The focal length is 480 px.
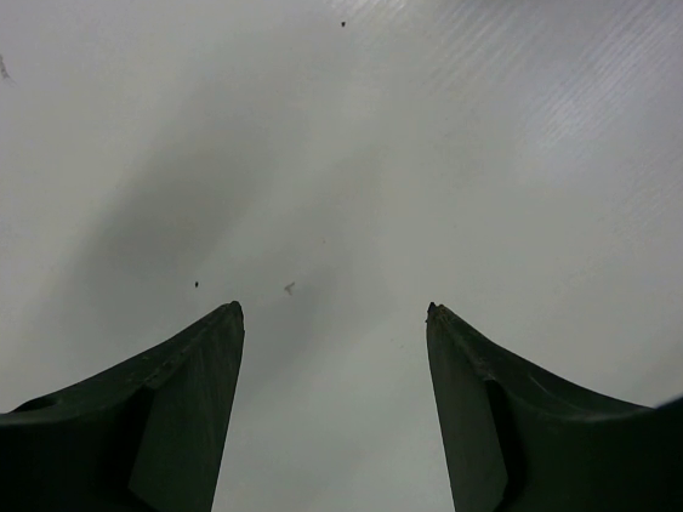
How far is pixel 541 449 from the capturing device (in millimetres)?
58

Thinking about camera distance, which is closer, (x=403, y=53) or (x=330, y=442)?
(x=403, y=53)

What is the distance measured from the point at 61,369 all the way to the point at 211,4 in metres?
0.222

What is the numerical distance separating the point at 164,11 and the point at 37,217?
0.403ft

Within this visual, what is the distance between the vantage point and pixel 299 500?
342 millimetres

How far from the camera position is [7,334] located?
27.3cm

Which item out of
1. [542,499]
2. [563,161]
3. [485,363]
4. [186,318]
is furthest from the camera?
[186,318]

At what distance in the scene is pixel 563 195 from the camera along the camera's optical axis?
0.252 meters

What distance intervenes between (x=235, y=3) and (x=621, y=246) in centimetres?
23.9

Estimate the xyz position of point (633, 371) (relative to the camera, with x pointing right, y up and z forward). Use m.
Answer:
(0.192, -0.076, 0.304)

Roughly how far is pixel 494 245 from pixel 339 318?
0.320 feet

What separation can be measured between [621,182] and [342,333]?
176mm

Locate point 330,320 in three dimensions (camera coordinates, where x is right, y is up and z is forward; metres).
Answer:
(-0.006, -0.038, 0.279)

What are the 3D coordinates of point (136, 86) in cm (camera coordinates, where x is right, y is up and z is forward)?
(-9.5, 7.8, 22.2)

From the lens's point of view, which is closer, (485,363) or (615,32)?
(485,363)

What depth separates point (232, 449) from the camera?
317 millimetres

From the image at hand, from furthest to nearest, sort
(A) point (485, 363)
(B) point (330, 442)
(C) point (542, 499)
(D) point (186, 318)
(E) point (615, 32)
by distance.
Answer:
(B) point (330, 442) → (D) point (186, 318) → (E) point (615, 32) → (A) point (485, 363) → (C) point (542, 499)

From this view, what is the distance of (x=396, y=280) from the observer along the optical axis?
270mm

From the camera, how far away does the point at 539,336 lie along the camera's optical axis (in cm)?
28.8

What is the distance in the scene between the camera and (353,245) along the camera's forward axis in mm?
260

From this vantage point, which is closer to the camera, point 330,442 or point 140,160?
point 140,160

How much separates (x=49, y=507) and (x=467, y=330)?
0.291 ft

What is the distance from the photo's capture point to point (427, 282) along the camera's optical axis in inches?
10.67
